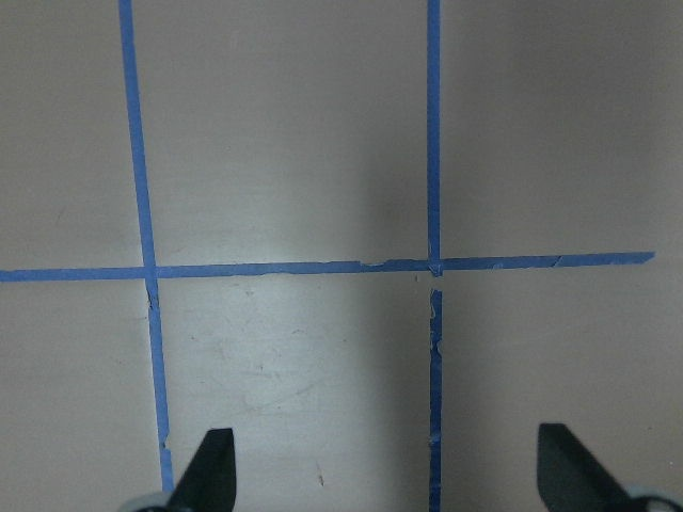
The spot at (236, 218) — depth? Roughly is fine.
=> about 42 centimeters
Estimate depth: the spot at (528, 308). Roughly is fine.
=> about 43 centimeters
How far does the camera sit from the spot at (208, 346)? Roughly is fine.
=> about 43 centimeters
